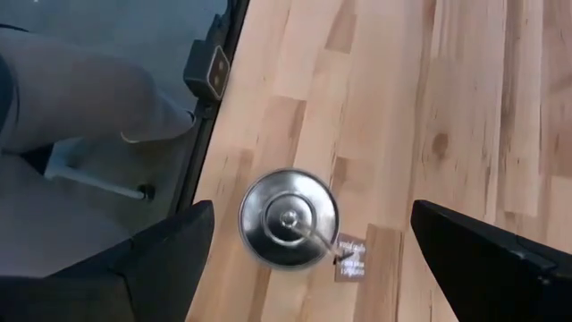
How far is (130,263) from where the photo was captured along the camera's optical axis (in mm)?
61

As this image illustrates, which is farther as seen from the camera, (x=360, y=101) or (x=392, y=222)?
(x=360, y=101)

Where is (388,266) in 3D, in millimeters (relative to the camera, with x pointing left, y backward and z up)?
(-98, -293, -108)

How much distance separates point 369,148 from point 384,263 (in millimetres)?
121

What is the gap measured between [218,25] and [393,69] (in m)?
0.204

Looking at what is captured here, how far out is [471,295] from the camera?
0.078 metres

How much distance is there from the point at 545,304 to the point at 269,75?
31.6 centimetres

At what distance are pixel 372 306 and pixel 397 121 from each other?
0.197m

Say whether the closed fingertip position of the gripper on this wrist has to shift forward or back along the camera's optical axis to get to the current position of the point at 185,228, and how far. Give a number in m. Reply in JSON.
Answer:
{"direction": "back", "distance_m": 0.028}

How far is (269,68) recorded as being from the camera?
0.338 meters

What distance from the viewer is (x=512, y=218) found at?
30.4cm

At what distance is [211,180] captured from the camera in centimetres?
31.0

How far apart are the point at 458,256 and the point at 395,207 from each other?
0.764 ft

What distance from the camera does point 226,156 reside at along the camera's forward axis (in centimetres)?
31.6

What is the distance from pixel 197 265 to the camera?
0.090 metres

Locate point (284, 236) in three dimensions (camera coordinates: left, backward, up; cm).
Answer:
(0.5, -21.0, -5.5)

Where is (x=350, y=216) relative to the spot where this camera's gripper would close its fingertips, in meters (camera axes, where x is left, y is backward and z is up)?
(-0.051, -0.194, -0.040)

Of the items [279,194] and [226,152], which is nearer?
[279,194]

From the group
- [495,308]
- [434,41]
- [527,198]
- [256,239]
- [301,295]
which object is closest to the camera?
[495,308]

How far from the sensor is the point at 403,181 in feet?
1.023

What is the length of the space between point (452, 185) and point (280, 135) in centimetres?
19.5

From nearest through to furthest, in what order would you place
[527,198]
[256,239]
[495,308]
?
[495,308] < [256,239] < [527,198]

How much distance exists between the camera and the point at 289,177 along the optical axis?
22.4 centimetres

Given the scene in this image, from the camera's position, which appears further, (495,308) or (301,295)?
(301,295)

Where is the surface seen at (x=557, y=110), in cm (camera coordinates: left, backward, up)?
(-30.7, -33.1, 5.8)

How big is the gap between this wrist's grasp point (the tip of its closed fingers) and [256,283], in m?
0.212

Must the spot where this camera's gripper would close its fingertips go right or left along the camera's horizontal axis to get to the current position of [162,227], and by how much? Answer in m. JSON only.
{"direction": "left", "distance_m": 0.046}
